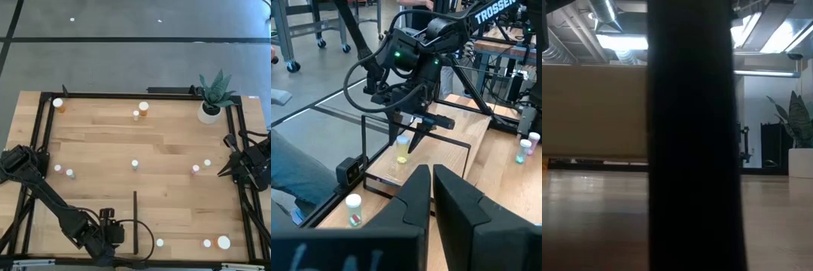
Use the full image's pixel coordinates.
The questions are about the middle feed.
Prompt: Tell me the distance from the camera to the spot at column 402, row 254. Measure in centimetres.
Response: 3.4 centimeters

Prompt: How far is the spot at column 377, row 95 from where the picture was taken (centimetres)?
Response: 52.5 centimeters

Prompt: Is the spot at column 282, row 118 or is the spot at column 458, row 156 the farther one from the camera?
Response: the spot at column 282, row 118

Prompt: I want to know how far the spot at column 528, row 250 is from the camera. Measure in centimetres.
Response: 4.2 centimeters

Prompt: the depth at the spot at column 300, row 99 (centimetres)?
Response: 292.3 centimeters

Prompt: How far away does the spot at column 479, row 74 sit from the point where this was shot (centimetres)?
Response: 255.7 centimeters

